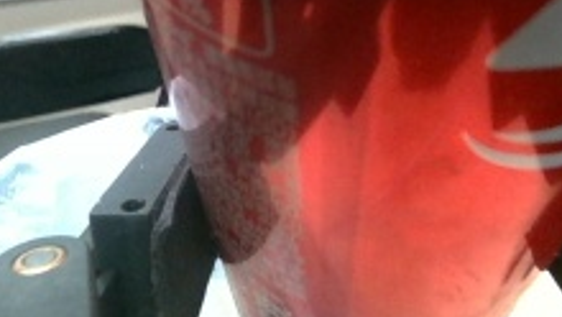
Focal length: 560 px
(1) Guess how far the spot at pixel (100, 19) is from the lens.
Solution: 156 centimeters
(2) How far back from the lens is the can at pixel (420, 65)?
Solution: 4 centimeters
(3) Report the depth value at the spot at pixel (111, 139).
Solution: 29 centimeters
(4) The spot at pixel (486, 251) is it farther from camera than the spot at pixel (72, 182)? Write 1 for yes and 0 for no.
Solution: 0
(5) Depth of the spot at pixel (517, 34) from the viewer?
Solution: 4 centimeters
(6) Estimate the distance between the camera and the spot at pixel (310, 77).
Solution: 5 centimeters
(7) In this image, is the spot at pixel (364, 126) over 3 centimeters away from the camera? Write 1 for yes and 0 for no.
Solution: 1
